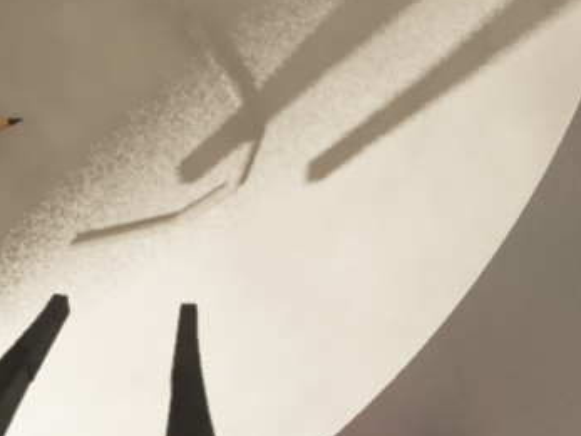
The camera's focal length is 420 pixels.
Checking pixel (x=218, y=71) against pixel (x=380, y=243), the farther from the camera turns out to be pixel (x=380, y=243).
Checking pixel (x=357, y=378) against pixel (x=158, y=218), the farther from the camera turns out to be pixel (x=357, y=378).
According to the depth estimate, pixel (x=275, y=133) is 16.7 cm from the camera.
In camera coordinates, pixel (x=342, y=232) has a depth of 19.2 cm.
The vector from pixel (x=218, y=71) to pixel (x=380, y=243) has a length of 11.0 cm.
